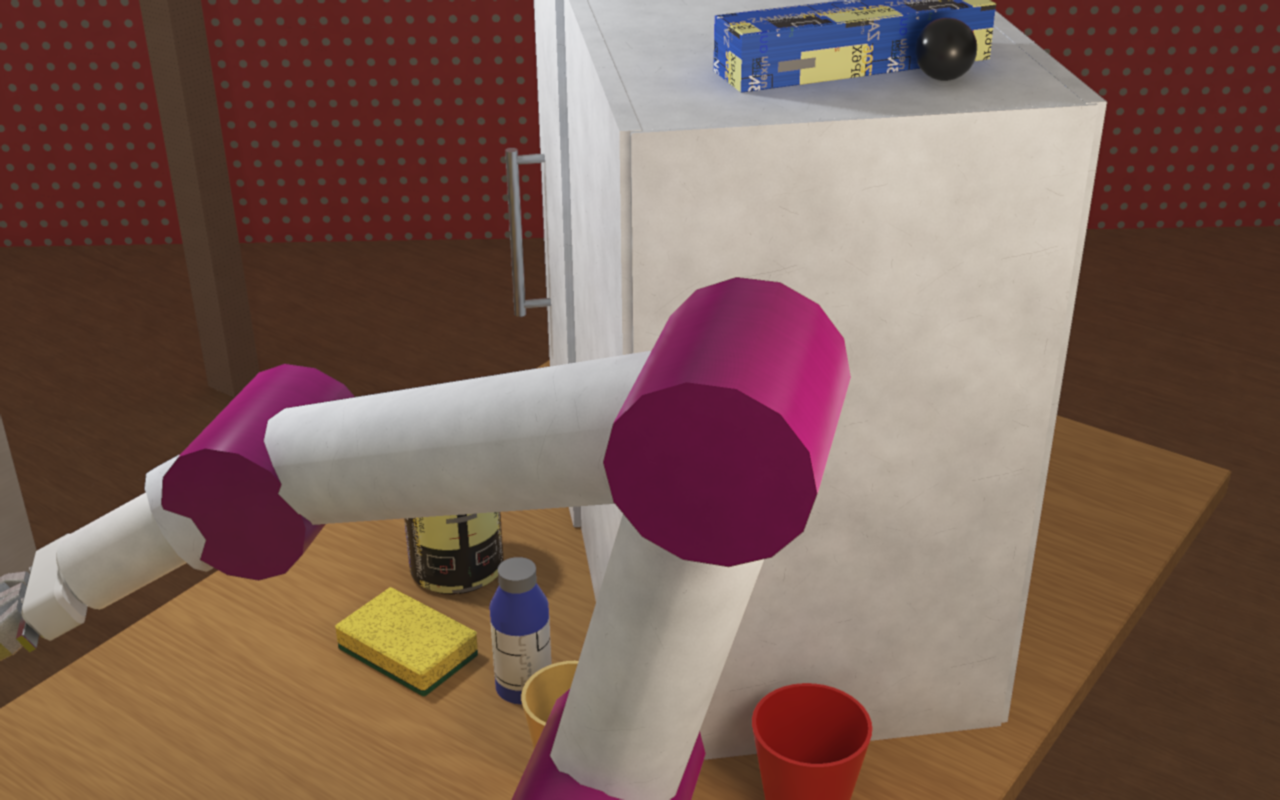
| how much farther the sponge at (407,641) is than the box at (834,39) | 29.3 cm |
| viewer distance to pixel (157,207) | 405.2 cm |
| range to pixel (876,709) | 117.3 cm |
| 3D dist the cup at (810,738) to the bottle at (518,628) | 24.3 cm |
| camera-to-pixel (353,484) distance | 86.8 cm |
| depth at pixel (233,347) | 334.1 cm |
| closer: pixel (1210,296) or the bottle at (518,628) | the bottle at (518,628) |
